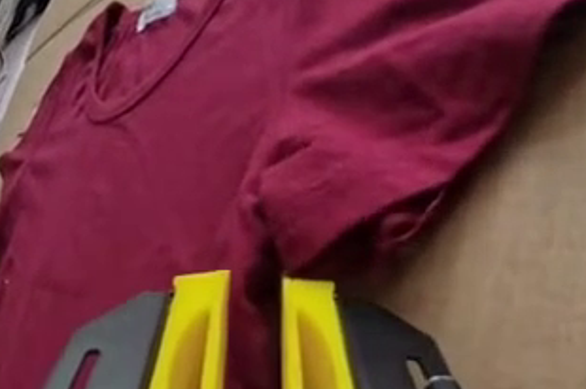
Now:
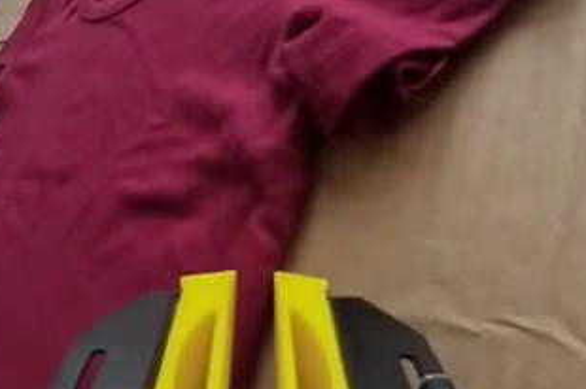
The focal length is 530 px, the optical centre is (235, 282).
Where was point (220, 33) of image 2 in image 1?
[215, 146]
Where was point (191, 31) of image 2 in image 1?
[188, 142]
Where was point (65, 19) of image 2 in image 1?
[74, 117]
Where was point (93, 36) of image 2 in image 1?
[99, 139]
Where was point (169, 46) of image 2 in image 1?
[168, 157]
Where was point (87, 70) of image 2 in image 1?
[95, 177]
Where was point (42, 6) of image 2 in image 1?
[54, 101]
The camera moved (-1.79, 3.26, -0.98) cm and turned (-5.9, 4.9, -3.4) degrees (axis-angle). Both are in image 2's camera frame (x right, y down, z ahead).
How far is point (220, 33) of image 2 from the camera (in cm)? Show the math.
In image 1: (215, 146)
Lens distortion: too large to triangulate
Estimated depth ≈ 24.5 cm
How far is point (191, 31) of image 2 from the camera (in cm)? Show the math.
In image 1: (188, 142)
Lens distortion: too large to triangulate
Estimated depth ≈ 26.4 cm
